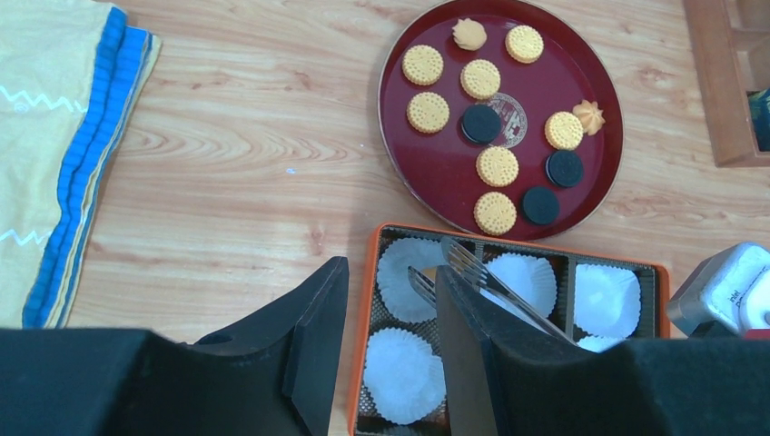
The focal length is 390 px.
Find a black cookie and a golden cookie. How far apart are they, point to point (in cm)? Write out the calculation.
Black cookie: at (482, 124), depth ≈ 45.1 cm
Golden cookie: at (496, 161), depth ≈ 44.6 cm
Difference in the image plane ≈ 4.5 cm
Depth difference = 45.1 − 44.6 = 0.5 cm
Straight-line distance = √(difference in the image plane² + depth difference²) = √(4.5² + 0.5²) = 4.5 cm
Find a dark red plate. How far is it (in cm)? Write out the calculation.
Location: (547, 85)
Edge pixels: (380, 120), (621, 120)
Size in the image = 621 − 380 = 241 px
Actual size ≈ 29.7 cm
Depth = focal length × actual size ÷ size in the image = 390 × 29.7 ÷ 241 = 48.1 cm
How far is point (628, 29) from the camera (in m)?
0.530
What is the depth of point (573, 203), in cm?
46.4
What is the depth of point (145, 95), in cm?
40.5
